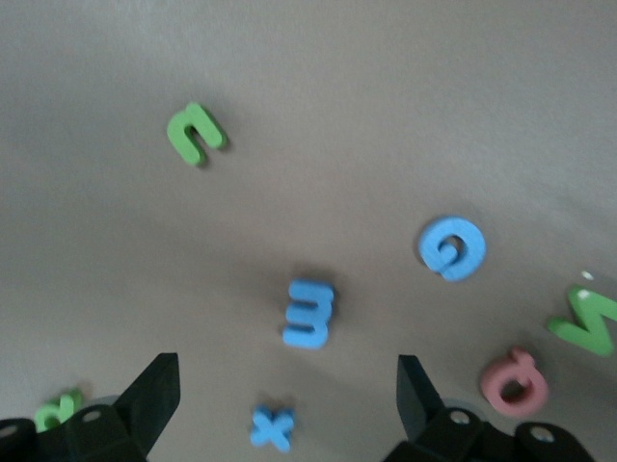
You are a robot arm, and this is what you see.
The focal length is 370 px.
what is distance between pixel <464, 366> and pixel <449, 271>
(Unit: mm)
60

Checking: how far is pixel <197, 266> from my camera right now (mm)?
205

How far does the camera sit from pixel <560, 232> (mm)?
191

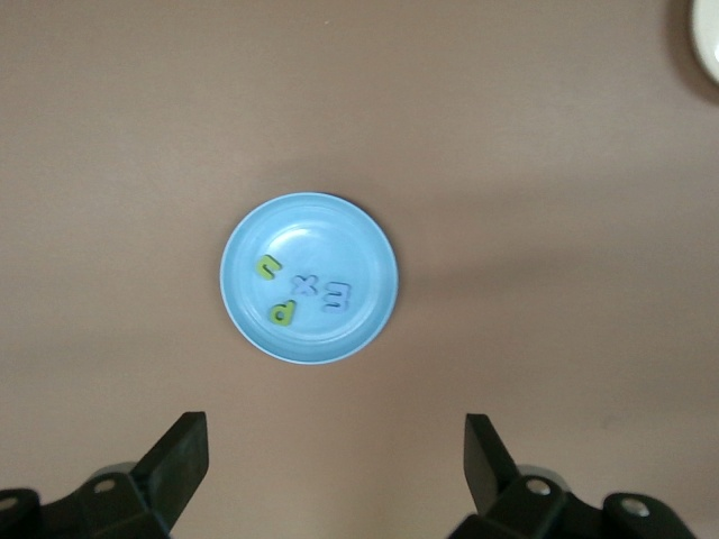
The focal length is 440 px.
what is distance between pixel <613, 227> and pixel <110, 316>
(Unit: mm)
616

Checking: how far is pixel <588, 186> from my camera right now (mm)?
511

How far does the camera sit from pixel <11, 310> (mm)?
513

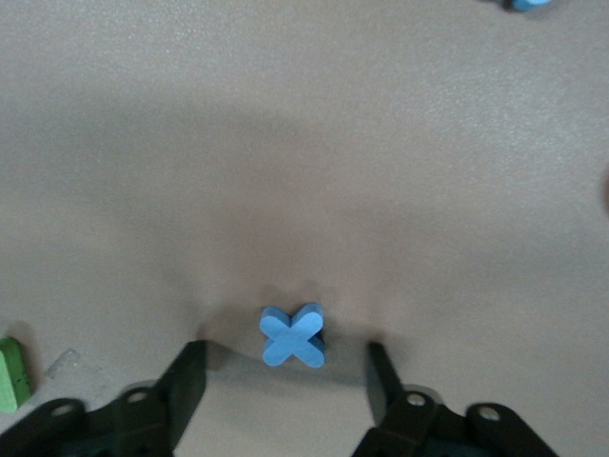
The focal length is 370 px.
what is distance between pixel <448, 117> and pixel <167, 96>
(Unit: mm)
95

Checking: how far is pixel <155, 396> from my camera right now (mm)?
113

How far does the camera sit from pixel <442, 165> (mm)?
126

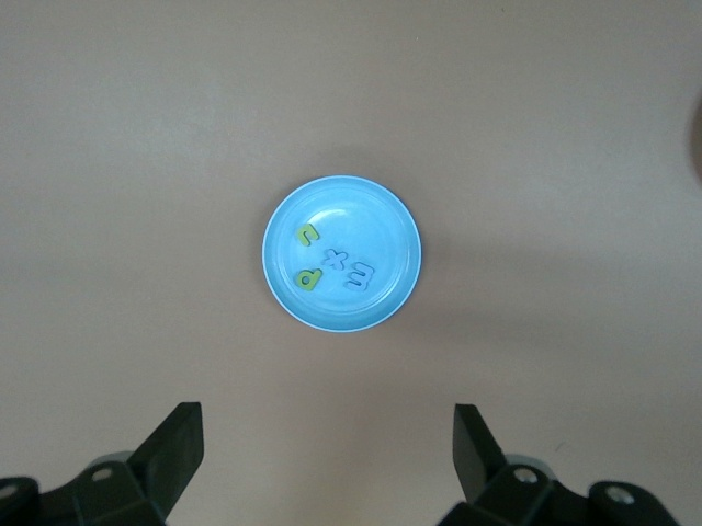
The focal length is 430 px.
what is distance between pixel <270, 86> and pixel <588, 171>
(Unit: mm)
422

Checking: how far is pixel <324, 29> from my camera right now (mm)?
508

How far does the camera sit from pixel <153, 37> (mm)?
502

